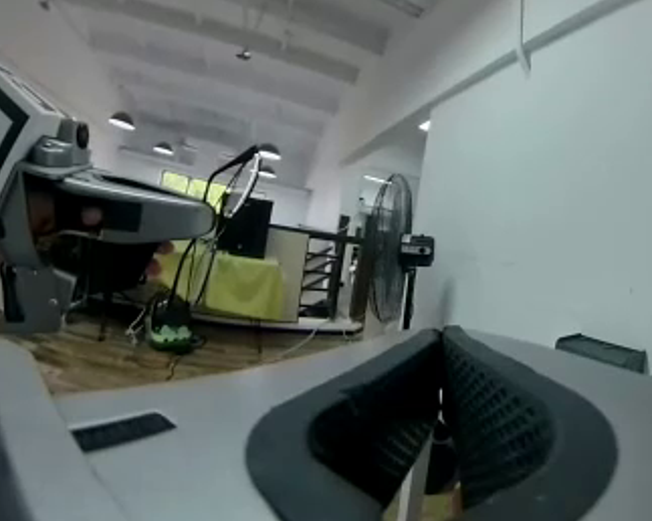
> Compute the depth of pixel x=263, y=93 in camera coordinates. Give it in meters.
The estimated depth of pixel x=263, y=93 from the camera is 5.63 metres.
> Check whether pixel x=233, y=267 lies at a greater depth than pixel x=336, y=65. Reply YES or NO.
NO
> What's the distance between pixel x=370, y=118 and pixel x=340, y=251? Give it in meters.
The distance separating pixel x=370, y=118 and pixel x=340, y=251 is roughly 1.89 metres.
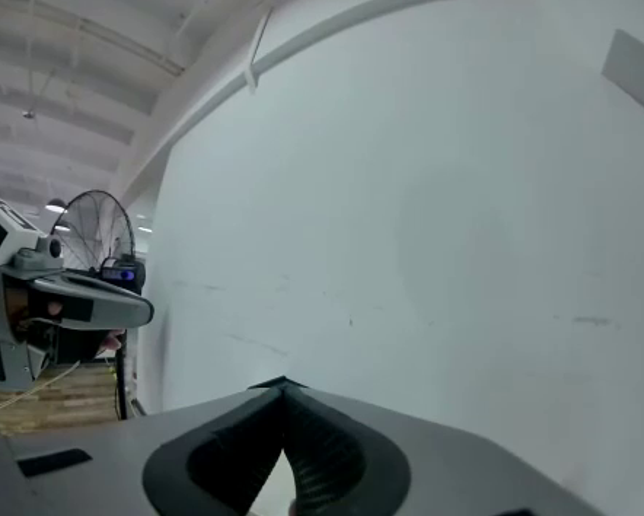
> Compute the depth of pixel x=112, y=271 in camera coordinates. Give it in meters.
The estimated depth of pixel x=112, y=271 from the camera is 0.73 metres.
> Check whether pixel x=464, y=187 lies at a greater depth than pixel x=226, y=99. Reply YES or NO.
NO
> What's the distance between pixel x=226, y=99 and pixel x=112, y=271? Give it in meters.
The distance separating pixel x=226, y=99 and pixel x=112, y=271 is roughly 1.19 metres.
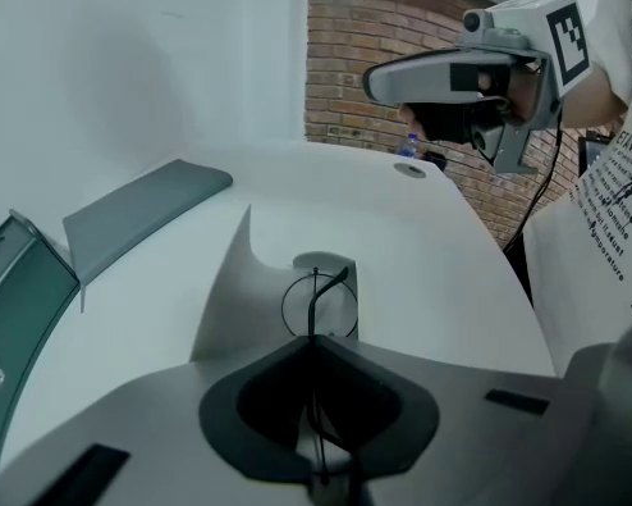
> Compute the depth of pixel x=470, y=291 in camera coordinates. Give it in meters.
The estimated depth of pixel x=470, y=291 from the camera is 0.17 metres.
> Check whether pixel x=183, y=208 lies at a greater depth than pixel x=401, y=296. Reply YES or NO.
YES
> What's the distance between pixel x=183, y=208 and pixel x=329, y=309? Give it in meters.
The distance separating pixel x=183, y=208 and pixel x=329, y=309 is roughly 0.21 metres.
